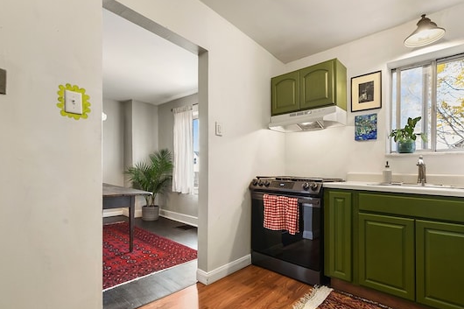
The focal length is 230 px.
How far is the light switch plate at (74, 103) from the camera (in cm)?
133.8
